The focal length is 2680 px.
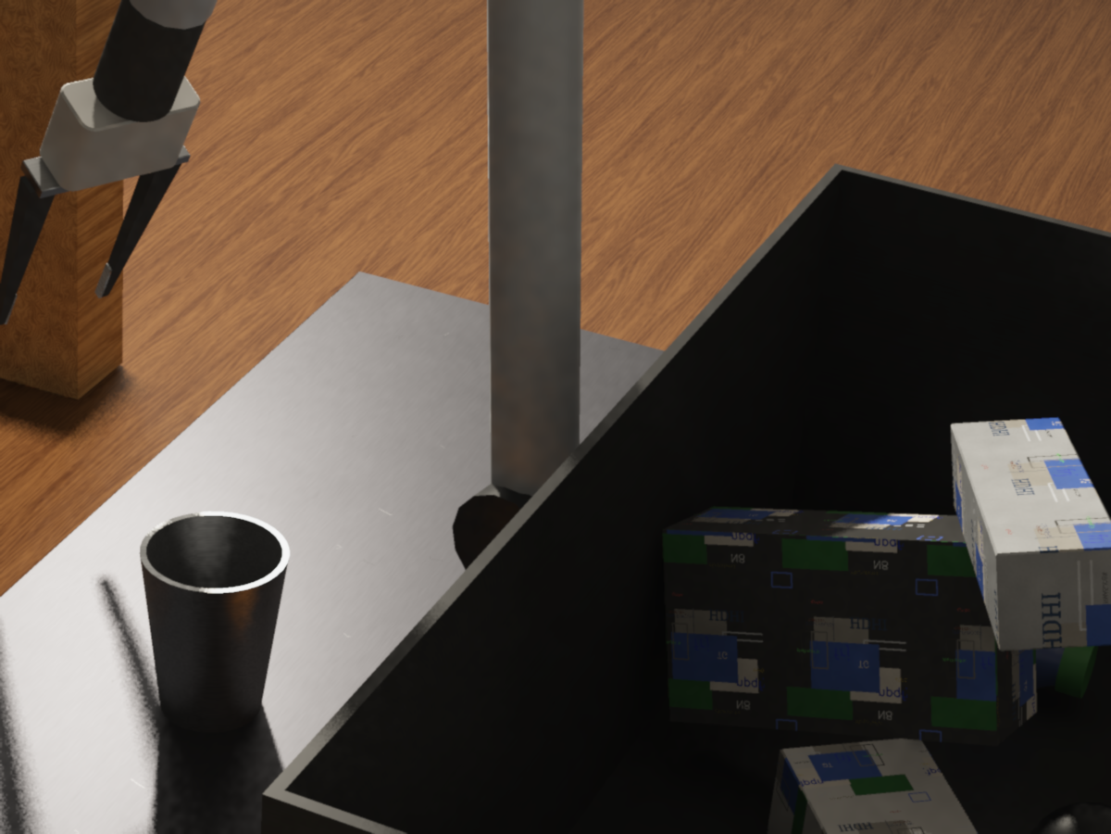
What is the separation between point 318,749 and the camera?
909mm

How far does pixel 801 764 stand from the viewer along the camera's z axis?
1.17 meters

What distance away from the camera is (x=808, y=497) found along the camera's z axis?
1460mm

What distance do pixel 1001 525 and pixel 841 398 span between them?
378mm

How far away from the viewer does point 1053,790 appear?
4.221ft

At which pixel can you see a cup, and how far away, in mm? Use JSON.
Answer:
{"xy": [212, 625], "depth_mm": 1235}

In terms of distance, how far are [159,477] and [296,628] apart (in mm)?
162

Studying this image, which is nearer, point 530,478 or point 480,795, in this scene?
point 480,795

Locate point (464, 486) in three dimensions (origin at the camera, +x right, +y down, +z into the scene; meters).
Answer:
(-0.051, 0.039, 1.490)

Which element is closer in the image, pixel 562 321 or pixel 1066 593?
pixel 1066 593

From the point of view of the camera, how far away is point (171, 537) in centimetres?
127.4

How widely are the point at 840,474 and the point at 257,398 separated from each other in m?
0.35

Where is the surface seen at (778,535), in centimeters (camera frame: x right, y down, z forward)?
(10.0, 5.3, 120.5)

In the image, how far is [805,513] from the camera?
1.25 metres

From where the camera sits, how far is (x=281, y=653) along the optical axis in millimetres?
1336

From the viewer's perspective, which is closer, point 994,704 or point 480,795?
point 480,795

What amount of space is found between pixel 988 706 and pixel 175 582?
371 mm

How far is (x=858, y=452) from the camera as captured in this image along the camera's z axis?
1.44 m
